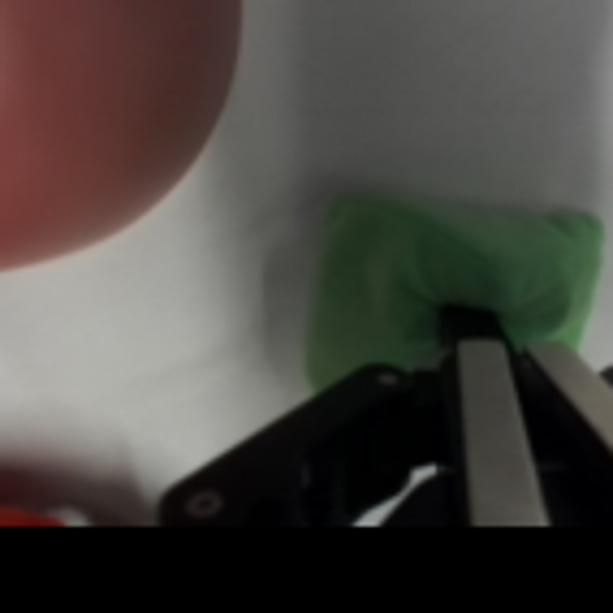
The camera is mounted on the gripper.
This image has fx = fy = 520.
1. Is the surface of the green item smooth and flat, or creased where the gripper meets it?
Creased
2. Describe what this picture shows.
A black and grey robot gripper touches a soft-looking green item on a pale surface, with a rounded reddish object at the upper left and a bit of something red at the lower left.
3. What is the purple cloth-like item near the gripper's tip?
It's green, not purple.
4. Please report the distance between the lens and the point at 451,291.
about 145 mm
